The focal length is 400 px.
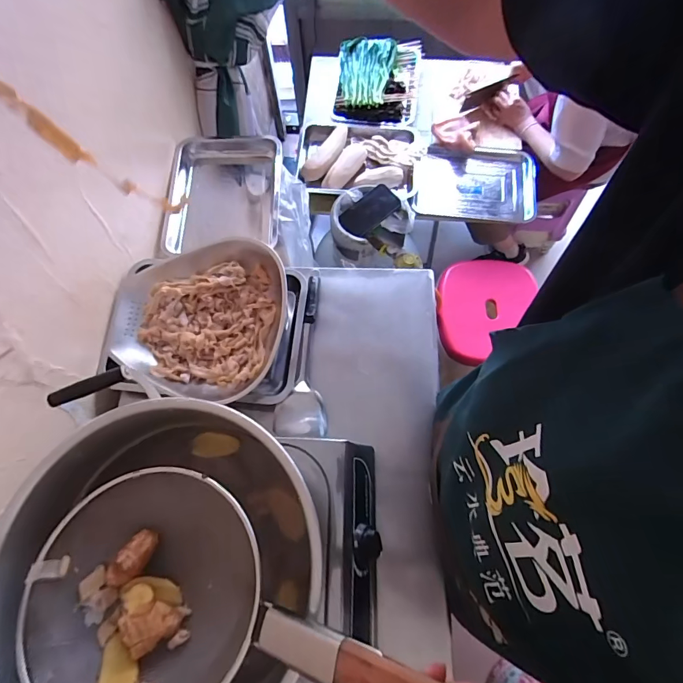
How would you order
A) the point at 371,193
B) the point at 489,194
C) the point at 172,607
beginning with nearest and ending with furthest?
1. the point at 172,607
2. the point at 371,193
3. the point at 489,194

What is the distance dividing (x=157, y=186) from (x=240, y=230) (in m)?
0.736

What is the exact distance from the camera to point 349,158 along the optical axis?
44.93 inches

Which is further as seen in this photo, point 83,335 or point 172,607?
point 83,335

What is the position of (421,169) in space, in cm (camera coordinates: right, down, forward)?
(23.5, -50.6, 118.0)

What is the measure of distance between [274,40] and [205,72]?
39.38 inches

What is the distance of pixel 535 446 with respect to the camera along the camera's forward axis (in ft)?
0.954

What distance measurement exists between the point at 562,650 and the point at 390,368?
560 mm

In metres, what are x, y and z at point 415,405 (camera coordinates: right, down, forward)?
(0.148, 0.128, 0.799)

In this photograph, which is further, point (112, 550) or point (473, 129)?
point (473, 129)

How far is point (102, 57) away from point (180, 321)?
54.7cm

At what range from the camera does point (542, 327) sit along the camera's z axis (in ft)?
0.990

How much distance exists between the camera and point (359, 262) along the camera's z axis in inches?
39.68

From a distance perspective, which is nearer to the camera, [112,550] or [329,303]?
[112,550]

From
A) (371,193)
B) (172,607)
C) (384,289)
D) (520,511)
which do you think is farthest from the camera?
(371,193)

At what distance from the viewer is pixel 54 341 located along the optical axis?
622 millimetres

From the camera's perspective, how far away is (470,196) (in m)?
1.180

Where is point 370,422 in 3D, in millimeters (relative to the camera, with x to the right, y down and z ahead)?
(57, 157, 782)

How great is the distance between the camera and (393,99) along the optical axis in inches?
48.04

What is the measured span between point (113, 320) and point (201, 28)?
2.605 ft

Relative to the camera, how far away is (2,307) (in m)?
0.530

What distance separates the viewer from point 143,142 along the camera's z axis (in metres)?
0.957

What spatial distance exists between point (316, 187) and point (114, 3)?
555mm
